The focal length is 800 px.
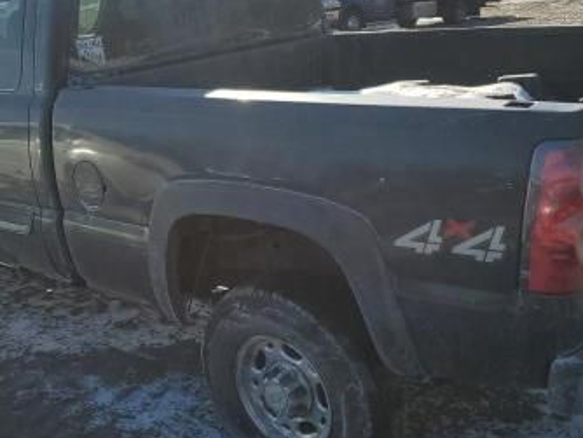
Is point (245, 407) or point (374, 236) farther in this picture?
point (245, 407)

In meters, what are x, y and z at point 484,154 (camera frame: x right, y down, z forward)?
(0.51, -0.17, 2.13)

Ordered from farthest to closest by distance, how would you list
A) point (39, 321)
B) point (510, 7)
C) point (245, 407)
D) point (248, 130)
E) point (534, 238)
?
point (510, 7) → point (39, 321) → point (245, 407) → point (248, 130) → point (534, 238)

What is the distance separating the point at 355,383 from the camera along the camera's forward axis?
272 cm

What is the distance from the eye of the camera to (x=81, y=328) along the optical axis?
444 cm

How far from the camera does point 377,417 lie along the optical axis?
276cm

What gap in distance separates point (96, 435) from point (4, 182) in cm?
119

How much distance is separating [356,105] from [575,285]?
0.79 m

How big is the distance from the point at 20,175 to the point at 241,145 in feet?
4.29

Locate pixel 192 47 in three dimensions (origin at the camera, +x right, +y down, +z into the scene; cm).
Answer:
(-48, -83, 380)

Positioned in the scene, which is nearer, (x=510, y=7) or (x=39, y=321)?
(x=39, y=321)

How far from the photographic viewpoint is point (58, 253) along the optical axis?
3436mm

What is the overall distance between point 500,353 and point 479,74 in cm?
236

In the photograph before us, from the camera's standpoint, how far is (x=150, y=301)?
323 centimetres

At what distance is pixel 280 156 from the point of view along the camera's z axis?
251cm

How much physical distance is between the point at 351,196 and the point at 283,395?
0.95 metres

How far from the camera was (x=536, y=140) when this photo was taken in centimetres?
206

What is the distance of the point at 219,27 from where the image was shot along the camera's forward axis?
3948 millimetres

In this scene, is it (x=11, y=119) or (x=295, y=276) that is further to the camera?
(x=11, y=119)

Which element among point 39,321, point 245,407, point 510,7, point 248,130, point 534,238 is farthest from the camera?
point 510,7

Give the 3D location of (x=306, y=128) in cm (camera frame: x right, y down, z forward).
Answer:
(5, -28, 246)

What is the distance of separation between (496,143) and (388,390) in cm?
105

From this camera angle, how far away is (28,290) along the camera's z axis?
5.00 m
